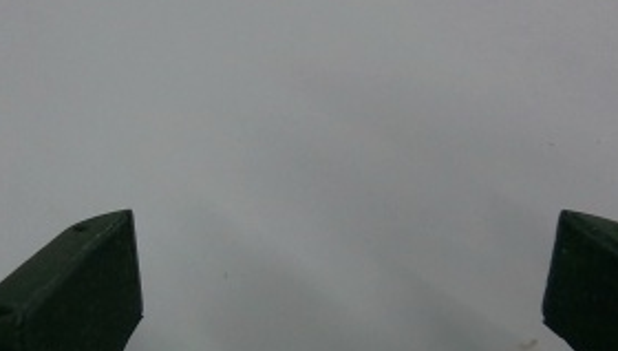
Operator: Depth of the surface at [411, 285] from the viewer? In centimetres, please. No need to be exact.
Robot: Roughly 12 centimetres.
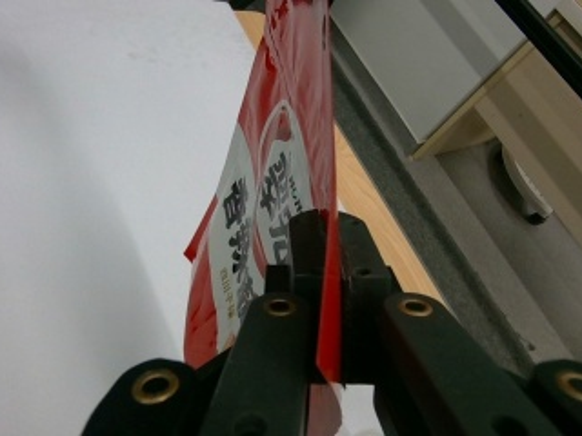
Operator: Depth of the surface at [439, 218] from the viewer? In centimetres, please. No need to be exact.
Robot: Roughly 150 centimetres.
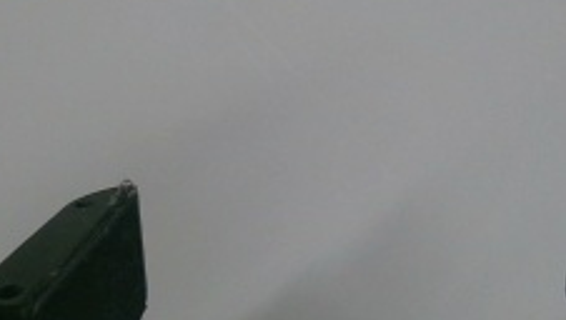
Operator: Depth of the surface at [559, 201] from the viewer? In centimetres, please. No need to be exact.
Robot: Roughly 16 centimetres.
